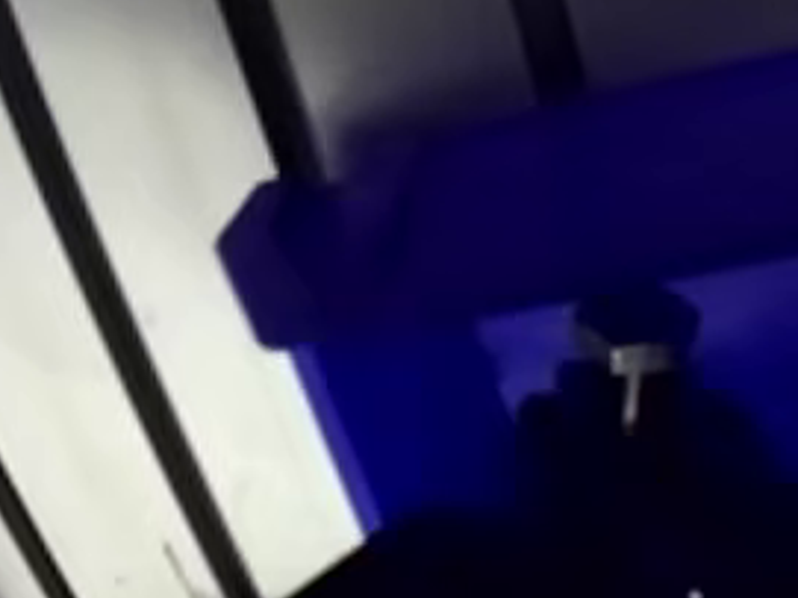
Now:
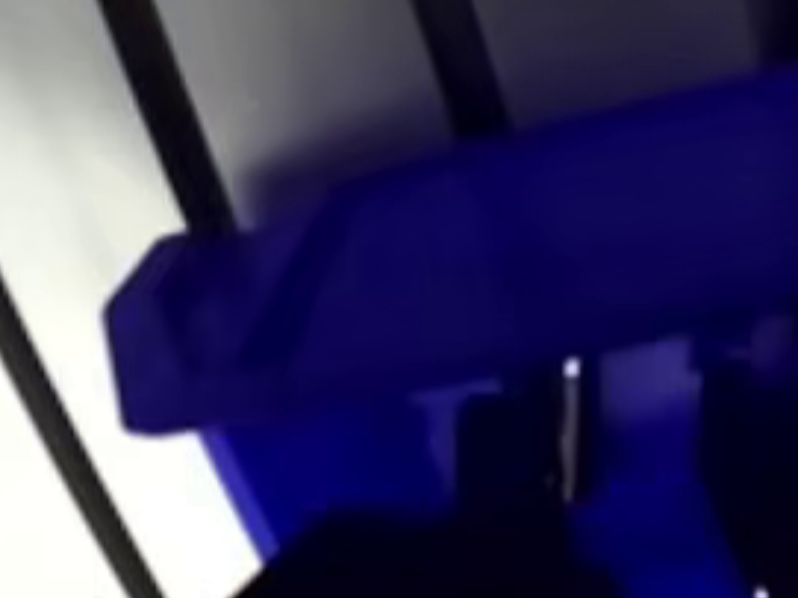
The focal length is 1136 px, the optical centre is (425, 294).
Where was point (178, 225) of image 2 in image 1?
[273, 174]
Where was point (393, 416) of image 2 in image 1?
[469, 357]
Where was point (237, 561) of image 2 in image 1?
[306, 501]
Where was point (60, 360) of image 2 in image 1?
[147, 311]
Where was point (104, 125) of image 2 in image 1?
[204, 75]
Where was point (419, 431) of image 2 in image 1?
[491, 373]
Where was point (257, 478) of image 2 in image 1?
[349, 408]
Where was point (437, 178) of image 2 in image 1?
[524, 131]
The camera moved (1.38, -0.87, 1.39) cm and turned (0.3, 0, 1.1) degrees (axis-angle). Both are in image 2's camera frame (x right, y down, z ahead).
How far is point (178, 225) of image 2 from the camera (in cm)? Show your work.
Same point in image 1: (273, 174)
Lens distortion: small
Without the rotation = (273, 174) rotated by (-0.3, 0, -1.1) degrees = (271, 183)
Shift in x = 271 - 178 = 93 px
Pixels from centre = 271 - 425 = -154 px
Depth = (focal length · move right - pixels from centre · move ahead) / shift = (1136 · 1.38 - (-154) · 1.39) / 93 = (1567.68 - (-214.06)) / 93 = 1781.74 / 93 = 19.2 cm
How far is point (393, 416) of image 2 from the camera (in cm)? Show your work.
Same point in image 1: (469, 357)
Lens distortion: small
Without the rotation = (469, 357) rotated by (-0.3, 0, -1.1) degrees = (470, 362)
Shift in x = 470 - 393 = 77 px
Pixels from centre = 470 - 425 = 45 px
Depth = (focal length · move right - pixels from centre · move ahead) / shift = (1136 · 1.38 - 45 · 1.39) / 77 = (1567.68 - 62.55) / 77 = 1505.13 / 77 = 19.5 cm
